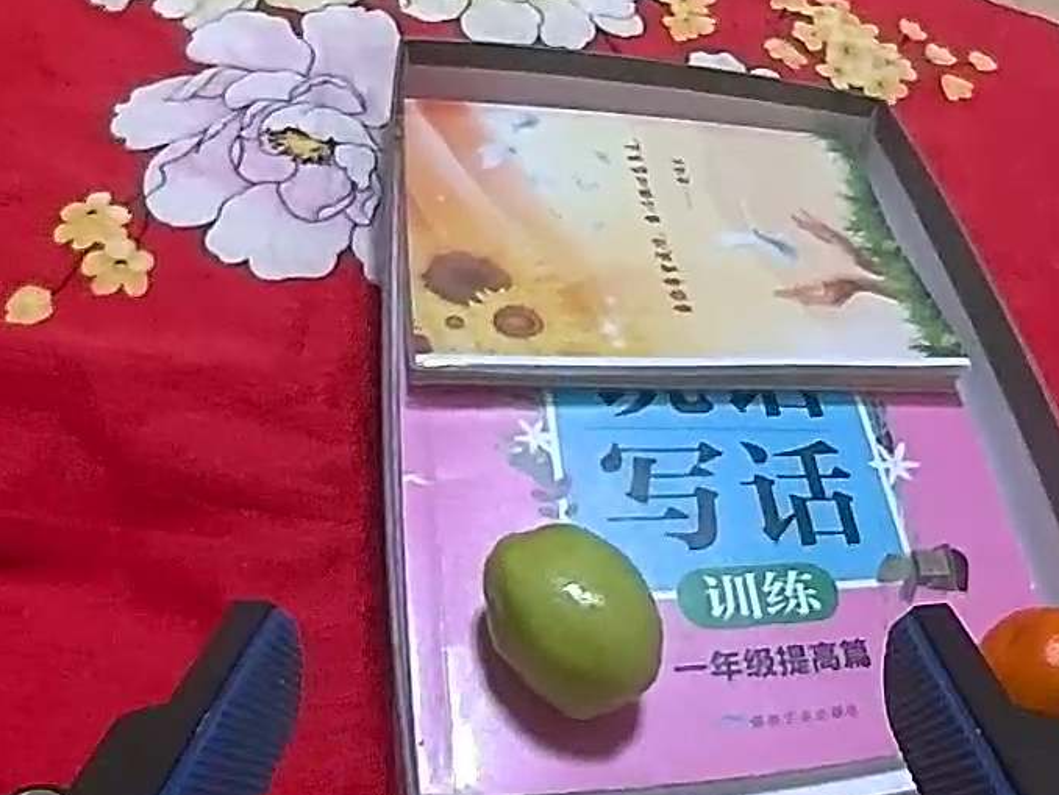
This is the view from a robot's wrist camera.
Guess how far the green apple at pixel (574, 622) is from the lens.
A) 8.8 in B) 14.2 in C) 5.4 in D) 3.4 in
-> A) 8.8 in
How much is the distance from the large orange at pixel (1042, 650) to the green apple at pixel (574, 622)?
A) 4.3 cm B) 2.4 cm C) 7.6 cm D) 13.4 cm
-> D) 13.4 cm
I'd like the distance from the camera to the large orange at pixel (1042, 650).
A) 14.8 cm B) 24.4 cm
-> B) 24.4 cm
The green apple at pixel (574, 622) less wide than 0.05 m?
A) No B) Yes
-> B) Yes
